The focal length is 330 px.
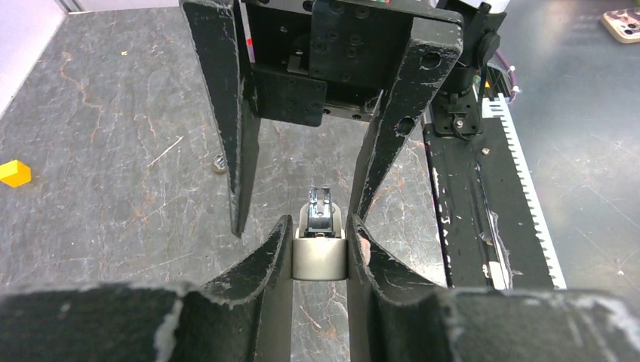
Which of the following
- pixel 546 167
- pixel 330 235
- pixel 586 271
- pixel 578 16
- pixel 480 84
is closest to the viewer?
pixel 330 235

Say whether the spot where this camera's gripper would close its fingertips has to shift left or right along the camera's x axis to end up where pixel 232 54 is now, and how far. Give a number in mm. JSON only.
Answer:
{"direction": "left", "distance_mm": 36}

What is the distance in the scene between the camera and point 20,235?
0.44m

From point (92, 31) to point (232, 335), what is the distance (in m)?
0.83

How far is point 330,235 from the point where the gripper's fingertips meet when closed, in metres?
0.02

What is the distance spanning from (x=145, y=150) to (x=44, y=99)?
0.24 m

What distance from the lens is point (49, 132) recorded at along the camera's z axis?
529mm

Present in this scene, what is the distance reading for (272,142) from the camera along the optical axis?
491 millimetres

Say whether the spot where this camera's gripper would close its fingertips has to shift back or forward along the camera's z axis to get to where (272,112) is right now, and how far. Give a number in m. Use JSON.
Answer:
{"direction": "forward", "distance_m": 0.055}

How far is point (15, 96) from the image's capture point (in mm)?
575

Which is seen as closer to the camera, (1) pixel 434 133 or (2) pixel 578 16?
(1) pixel 434 133

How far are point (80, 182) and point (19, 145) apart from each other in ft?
0.49

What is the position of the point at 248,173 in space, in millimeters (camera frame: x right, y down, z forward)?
(-42, -4, 178)

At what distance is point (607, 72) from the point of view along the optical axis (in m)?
0.52

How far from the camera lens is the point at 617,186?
42.1 cm

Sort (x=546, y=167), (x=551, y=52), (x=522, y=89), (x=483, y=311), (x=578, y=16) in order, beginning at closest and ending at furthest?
(x=483, y=311) → (x=546, y=167) → (x=522, y=89) → (x=551, y=52) → (x=578, y=16)

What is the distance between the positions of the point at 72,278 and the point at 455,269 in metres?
0.47

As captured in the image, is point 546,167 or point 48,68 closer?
point 546,167

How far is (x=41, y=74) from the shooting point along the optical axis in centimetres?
60.2

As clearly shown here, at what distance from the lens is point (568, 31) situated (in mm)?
568

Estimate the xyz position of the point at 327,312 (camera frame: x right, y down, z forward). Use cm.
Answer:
(0.3, 14.9, 37.1)

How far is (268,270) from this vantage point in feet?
0.28

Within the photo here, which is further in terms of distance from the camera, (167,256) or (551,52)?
(551,52)

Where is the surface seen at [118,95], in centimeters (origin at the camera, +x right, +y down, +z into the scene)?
(-35.8, -15.0, 56.1)

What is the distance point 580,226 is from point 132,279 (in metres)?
0.56

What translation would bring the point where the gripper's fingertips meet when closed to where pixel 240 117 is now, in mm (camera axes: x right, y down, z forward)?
(-38, -49, 3)

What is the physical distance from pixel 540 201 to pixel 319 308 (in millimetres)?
312
